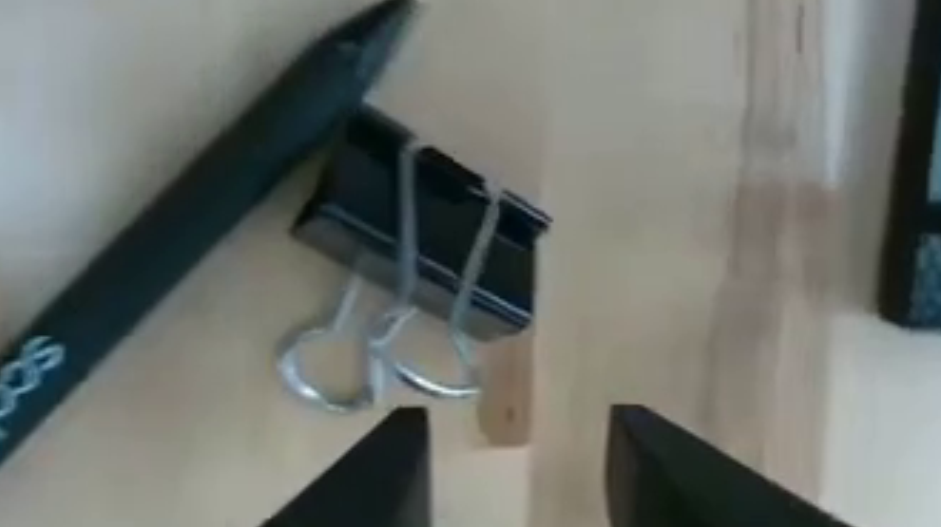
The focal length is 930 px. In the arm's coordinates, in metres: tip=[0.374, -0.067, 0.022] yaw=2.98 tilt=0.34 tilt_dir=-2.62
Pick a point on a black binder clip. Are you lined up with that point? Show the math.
Black binder clip: pixel (429, 254)
Where the gripper would land: (462, 393)
Offset right in the image: about -0.008 m
Offset up in the image: about 0.022 m
Image right, in the arm's axes = (cos(yaw), sin(yaw)) = (cos(2.98), sin(2.98)) = (-0.987, 0.161)
Image up, in the arm's axes = (-sin(yaw), cos(yaw)) = (-0.161, -0.987)
Move = offset right * image right + offset up * image up = -0.008 * (-0.987, 0.161) + 0.022 * (-0.161, -0.987) = (0.004, -0.023) m
Goal = tip + move = (0.374, -0.067) + (0.004, -0.023) = (0.378, -0.090) m
Length of the move = sqrt(0.004^2 + (-0.023)^2) = 0.023 m
Lined up (within 0.02 m)? 0.023 >= 0.02, so no
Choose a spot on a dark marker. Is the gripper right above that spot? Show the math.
Dark marker: pixel (126, 274)
Where the gripper would land: (462, 393)
Offset right in the image: about -0.047 m
Offset up in the image: about 0.021 m
Image right, in the arm's axes = (cos(yaw), sin(yaw)) = (cos(2.98), sin(2.98)) = (-0.987, 0.161)
Image up, in the arm's axes = (-sin(yaw), cos(yaw)) = (-0.161, -0.987)
Move = offset right * image right + offset up * image up = -0.047 * (-0.987, 0.161) + 0.021 * (-0.161, -0.987) = (0.043, -0.028) m
Goal = tip + move = (0.374, -0.067) + (0.043, -0.028) = (0.417, -0.095) m
Length of the move = sqrt(0.043^2 + (-0.028)^2) = 0.051 m
Lined up (within 0.02 m)? 0.051 >= 0.02, so no
